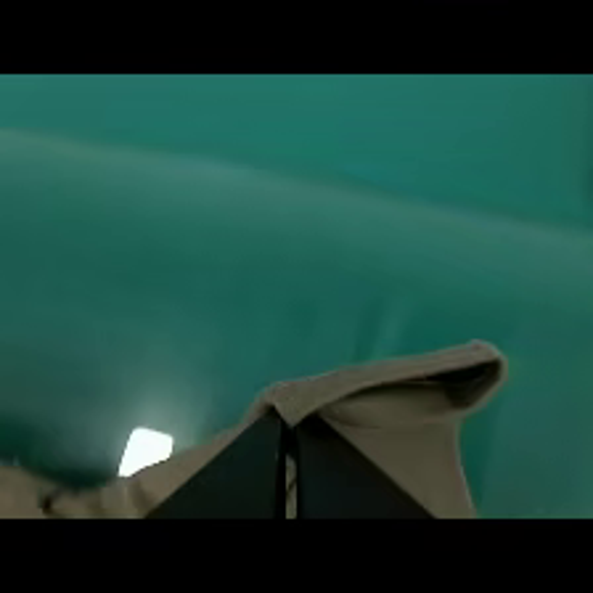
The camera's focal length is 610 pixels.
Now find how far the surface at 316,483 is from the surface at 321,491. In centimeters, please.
0.4 centimetres.
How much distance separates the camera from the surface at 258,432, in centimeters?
14.6 centimetres.
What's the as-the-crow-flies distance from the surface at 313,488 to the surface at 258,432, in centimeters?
3.0 centimetres.
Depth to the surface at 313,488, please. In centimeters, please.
11.8 centimetres.
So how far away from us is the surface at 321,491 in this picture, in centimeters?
11.5 centimetres.
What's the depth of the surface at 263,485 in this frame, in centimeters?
11.9 centimetres.
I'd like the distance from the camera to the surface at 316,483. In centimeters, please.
11.9 centimetres.
